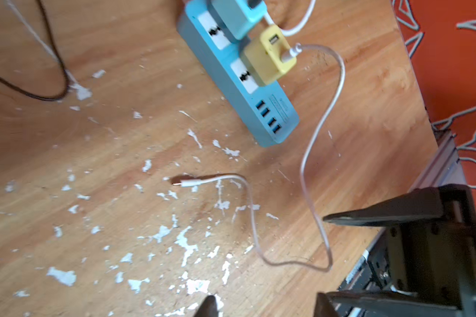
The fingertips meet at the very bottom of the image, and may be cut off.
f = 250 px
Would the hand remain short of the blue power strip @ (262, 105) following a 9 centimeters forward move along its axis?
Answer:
yes
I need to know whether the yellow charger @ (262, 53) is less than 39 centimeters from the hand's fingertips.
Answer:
yes
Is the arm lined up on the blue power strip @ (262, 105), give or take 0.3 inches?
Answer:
no
